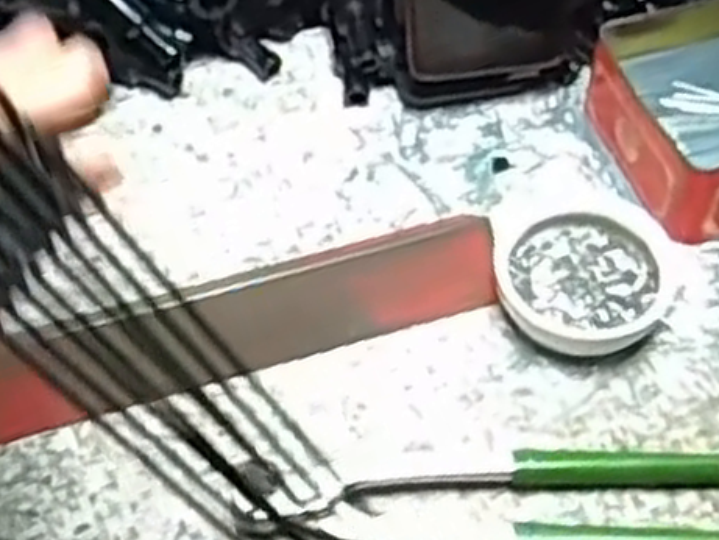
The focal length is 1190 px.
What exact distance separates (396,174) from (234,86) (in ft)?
0.33

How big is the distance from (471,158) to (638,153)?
77mm

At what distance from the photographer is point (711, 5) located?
22.54 inches

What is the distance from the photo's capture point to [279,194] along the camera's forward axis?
547 millimetres

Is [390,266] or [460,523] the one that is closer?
[460,523]

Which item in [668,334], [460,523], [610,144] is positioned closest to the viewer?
[460,523]

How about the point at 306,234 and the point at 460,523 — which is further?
the point at 306,234

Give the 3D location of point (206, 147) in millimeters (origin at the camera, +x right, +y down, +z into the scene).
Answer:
(-73, -58, 566)

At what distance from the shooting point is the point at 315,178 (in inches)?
21.81

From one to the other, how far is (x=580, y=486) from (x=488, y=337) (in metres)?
0.08

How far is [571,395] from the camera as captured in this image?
0.48 meters

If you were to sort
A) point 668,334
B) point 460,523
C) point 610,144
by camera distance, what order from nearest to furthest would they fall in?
1. point 460,523
2. point 668,334
3. point 610,144

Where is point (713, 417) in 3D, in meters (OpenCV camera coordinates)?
(0.142, 0.059, 0.474)

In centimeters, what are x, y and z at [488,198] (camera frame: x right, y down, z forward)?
(6.0, -3.3, 54.8)

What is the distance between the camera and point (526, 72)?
0.56 meters

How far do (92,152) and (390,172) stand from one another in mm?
140

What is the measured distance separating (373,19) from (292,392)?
207 mm

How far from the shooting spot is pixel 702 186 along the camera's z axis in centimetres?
50.7

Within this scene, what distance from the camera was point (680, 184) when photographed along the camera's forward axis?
0.51m

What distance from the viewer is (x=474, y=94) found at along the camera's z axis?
58.4 cm

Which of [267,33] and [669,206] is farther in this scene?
[267,33]

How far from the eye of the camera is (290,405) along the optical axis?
0.47 metres

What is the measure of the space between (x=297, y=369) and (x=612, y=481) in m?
0.13
